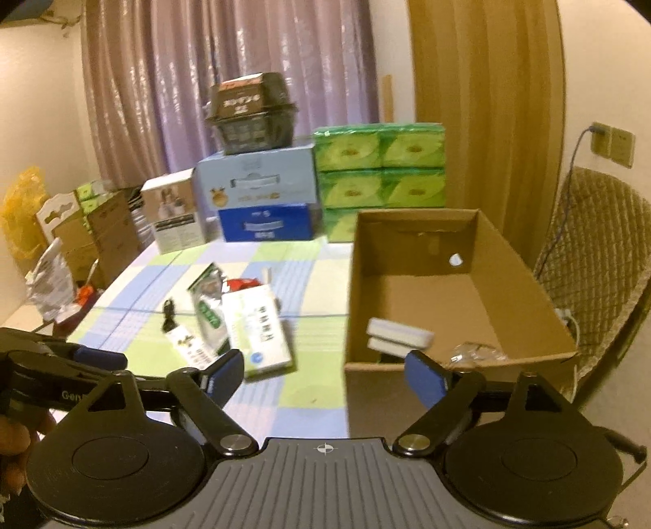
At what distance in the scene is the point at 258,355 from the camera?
0.38 meters

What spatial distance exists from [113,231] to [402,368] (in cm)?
151.9

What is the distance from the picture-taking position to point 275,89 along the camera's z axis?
1.809 feet

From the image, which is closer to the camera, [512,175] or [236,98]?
[236,98]

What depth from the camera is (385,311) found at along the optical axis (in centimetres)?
47.8

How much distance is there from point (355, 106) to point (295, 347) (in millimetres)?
1381

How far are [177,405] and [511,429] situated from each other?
0.281 ft

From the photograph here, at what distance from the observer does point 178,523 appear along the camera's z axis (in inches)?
1.28

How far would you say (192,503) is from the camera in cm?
3.8

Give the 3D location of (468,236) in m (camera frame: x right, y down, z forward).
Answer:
(0.253, -0.079, 0.490)

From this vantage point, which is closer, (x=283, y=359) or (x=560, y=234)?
(x=283, y=359)

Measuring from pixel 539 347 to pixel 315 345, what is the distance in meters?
0.30

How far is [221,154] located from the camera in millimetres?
674

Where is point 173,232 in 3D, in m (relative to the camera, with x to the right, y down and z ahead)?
(-0.384, -0.126, 0.710)

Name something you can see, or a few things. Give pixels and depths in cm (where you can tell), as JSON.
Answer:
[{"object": "woven chair", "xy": [590, 261]}, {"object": "white case", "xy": [399, 336], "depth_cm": 27.5}, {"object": "cardboard box", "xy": [448, 285], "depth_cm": 51.5}]

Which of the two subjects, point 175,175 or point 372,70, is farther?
point 372,70

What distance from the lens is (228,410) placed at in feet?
1.13

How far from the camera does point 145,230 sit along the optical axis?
1540 mm
